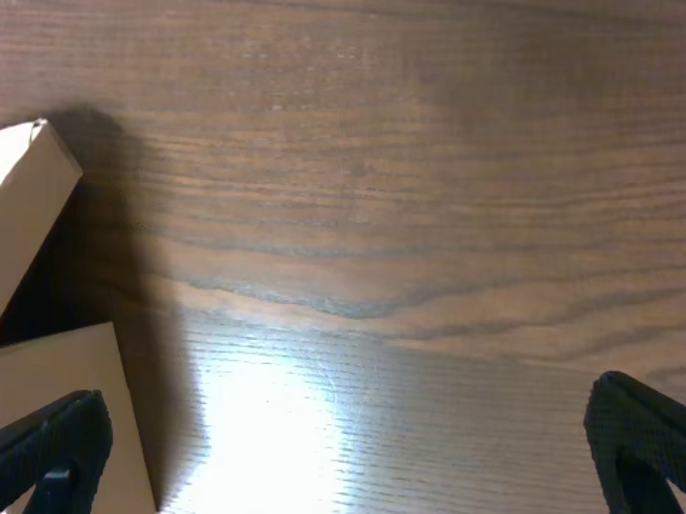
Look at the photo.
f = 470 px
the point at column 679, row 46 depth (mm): 244
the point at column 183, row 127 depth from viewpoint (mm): 285
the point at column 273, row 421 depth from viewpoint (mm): 288
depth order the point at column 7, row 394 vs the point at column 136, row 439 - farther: point at column 136, row 439
